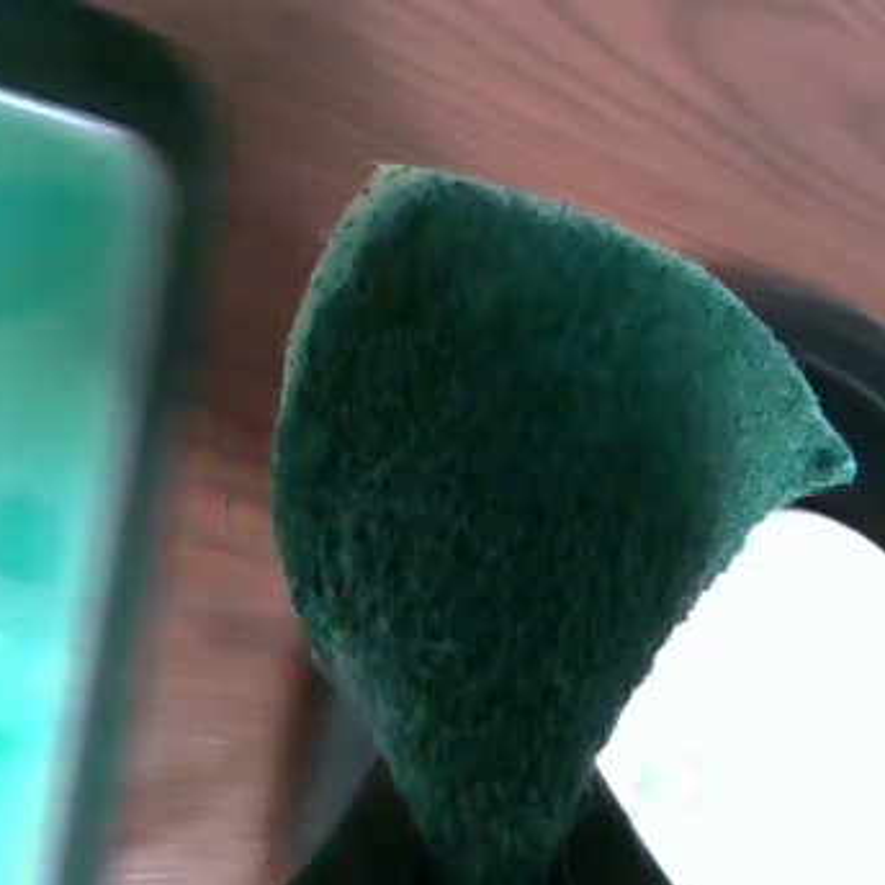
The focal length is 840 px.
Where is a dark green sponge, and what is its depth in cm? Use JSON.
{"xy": [554, 425], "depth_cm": 7.2}
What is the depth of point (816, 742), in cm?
30.5
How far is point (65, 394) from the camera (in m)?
0.196
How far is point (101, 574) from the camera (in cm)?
19.6
